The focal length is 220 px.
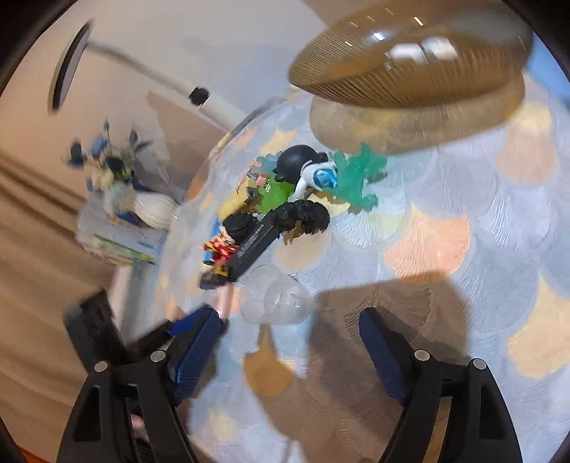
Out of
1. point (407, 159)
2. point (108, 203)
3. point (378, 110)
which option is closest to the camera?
point (407, 159)

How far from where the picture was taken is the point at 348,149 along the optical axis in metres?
0.178

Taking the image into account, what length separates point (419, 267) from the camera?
108mm

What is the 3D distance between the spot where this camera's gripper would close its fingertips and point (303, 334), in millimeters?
31

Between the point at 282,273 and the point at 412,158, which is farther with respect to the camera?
the point at 282,273

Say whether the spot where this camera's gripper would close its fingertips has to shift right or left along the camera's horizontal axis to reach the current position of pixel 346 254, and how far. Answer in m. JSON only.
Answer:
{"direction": "right", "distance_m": 0.039}

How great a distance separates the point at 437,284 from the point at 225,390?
203mm

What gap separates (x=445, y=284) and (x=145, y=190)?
79.3 cm

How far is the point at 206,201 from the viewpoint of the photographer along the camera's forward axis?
0.384m

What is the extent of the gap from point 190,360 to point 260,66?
45.2 centimetres

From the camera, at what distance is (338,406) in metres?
0.108

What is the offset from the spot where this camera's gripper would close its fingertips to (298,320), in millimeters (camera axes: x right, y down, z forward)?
(6, 13, 24)

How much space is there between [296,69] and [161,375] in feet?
0.905

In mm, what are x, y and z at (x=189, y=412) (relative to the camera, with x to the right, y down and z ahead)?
(-127, 208, 206)

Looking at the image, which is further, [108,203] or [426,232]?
[108,203]

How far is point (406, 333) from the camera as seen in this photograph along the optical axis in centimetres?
10.0

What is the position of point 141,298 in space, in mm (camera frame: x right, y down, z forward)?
(-432, 139, 538)

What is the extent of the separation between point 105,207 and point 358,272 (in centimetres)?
59.1

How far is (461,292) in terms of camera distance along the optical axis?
0.086 meters

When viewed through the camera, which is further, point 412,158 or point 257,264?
point 257,264

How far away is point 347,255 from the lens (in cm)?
14.6

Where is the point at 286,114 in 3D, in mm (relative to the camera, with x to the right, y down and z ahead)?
(-2, -202, 278)

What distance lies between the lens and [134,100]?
12.59 inches

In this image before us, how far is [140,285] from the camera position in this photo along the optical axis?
22.03 inches

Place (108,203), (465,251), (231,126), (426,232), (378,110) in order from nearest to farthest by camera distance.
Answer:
(465,251)
(426,232)
(378,110)
(231,126)
(108,203)

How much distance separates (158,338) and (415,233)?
0.874ft

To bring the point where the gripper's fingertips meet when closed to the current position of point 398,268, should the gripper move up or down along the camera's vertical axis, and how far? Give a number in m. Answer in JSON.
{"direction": "up", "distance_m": 0.027}
